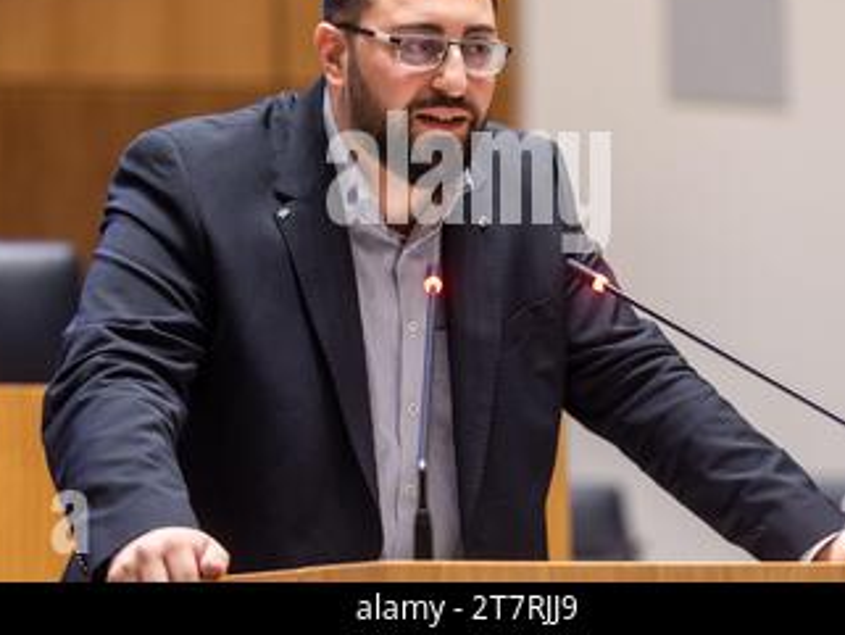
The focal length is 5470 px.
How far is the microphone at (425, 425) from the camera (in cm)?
462.7
